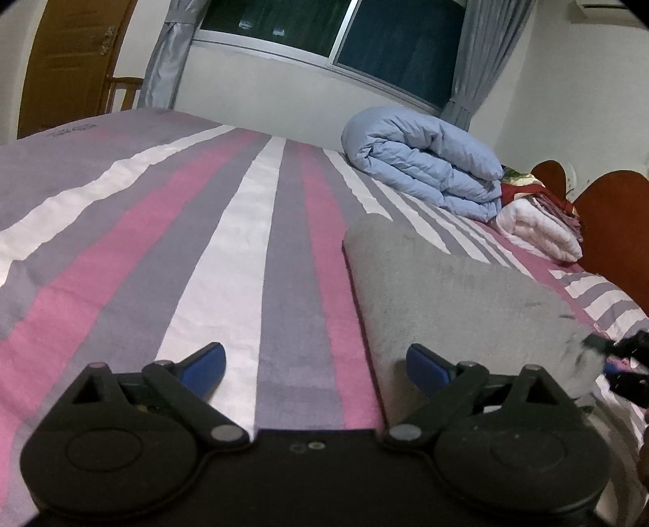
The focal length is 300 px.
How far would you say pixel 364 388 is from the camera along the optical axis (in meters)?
0.167

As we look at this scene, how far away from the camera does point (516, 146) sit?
1529 mm

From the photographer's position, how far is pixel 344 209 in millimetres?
463

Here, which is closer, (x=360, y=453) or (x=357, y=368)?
(x=360, y=453)

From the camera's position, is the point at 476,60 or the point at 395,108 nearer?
the point at 395,108

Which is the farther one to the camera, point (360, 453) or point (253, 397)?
point (253, 397)

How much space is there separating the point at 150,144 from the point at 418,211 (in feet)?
1.962

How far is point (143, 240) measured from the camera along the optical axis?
0.222 meters

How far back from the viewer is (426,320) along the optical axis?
192 mm

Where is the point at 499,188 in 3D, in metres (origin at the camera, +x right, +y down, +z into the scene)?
(0.649, -0.296, 0.913)

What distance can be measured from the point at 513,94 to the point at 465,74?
1.624 feet

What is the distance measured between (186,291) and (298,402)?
106mm

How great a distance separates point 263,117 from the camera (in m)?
1.493

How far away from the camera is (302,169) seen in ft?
2.080

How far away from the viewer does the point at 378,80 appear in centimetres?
150.9

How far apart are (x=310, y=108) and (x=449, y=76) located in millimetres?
971

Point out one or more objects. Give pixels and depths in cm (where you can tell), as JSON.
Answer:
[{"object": "white folded blanket", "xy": [536, 231], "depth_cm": 91.0}, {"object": "dark window", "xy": [365, 45]}, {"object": "grey pants", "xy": [454, 300]}, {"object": "striped bedspread", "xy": [227, 251], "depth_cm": 25.1}, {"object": "headboard", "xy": [609, 219]}, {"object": "folded light blue comforter", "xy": [422, 162], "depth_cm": 84.4}]

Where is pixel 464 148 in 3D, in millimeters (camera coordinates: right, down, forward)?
(461, -386, 816)
